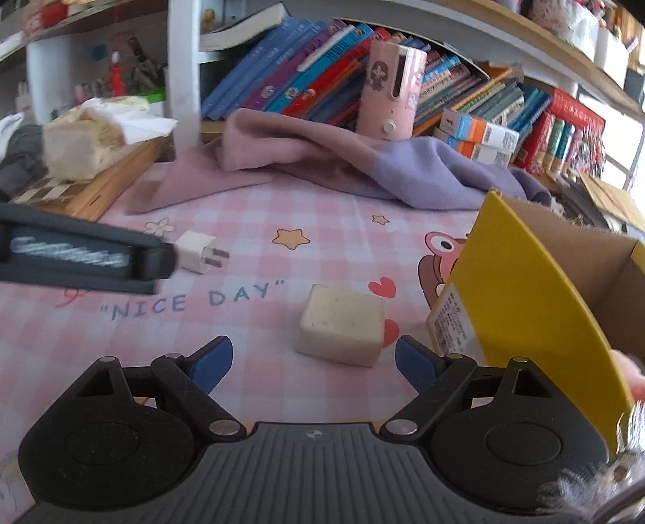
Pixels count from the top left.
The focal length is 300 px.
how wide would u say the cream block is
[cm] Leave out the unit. 5.3
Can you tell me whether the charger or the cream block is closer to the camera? cream block
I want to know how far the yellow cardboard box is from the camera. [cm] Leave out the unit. 11.9
